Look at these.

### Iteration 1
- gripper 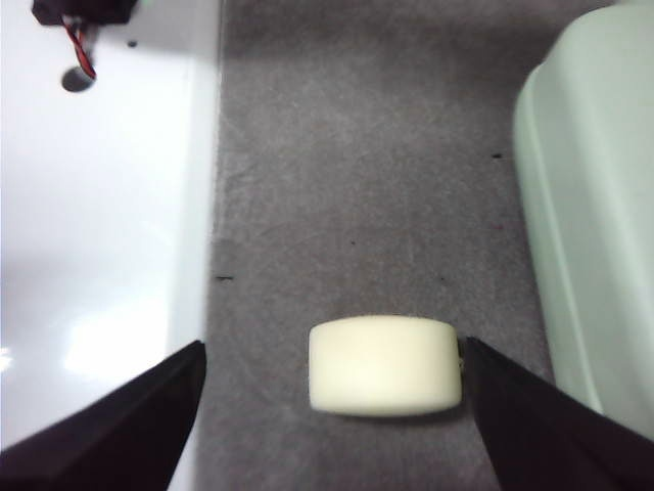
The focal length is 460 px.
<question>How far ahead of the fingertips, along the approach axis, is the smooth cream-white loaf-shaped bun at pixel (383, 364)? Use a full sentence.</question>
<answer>Moving straight along its axis, the tool tip reaches the level of the smooth cream-white loaf-shaped bun at pixel (383, 364) after 4.2 centimetres.</answer>
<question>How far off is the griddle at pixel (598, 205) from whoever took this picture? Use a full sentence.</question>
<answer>The z-distance from the camera to the griddle at pixel (598, 205) is 14.7 centimetres.</answer>
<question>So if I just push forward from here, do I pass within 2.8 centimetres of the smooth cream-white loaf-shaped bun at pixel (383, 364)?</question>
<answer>no</answer>

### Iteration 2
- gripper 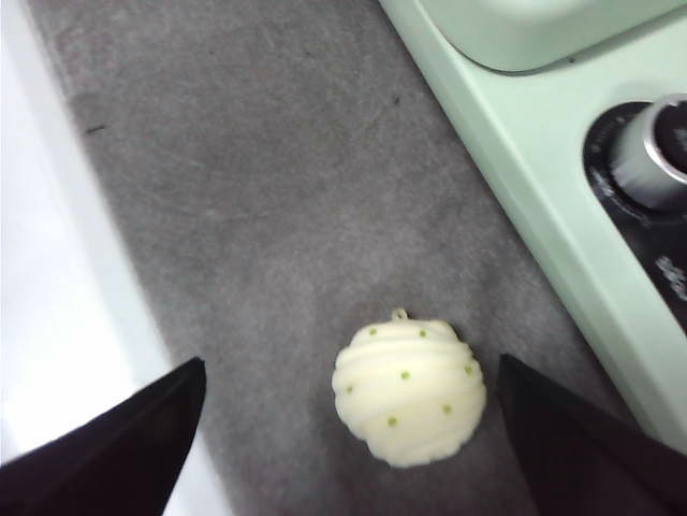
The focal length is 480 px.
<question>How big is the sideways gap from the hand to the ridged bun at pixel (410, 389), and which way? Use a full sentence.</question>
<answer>To be in line with the ridged bun at pixel (410, 389), the fingertips should slide 1.9 centimetres to the right.</answer>
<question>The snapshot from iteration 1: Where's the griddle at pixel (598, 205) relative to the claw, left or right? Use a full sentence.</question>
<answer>Horizontally, the griddle at pixel (598, 205) is offset from the gripper to the right.</answer>

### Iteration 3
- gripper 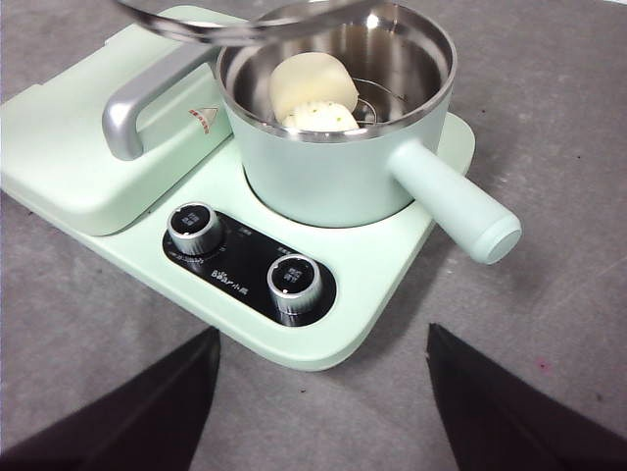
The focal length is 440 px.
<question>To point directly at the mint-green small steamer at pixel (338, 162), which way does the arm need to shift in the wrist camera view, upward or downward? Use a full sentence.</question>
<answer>In this camera frame, the fingers aim at the mint-green small steamer at pixel (338, 162) once they move up.</answer>
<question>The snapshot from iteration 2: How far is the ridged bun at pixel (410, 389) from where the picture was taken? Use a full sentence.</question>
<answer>In camera coordinates, the ridged bun at pixel (410, 389) has a depth of 16.9 centimetres.</answer>
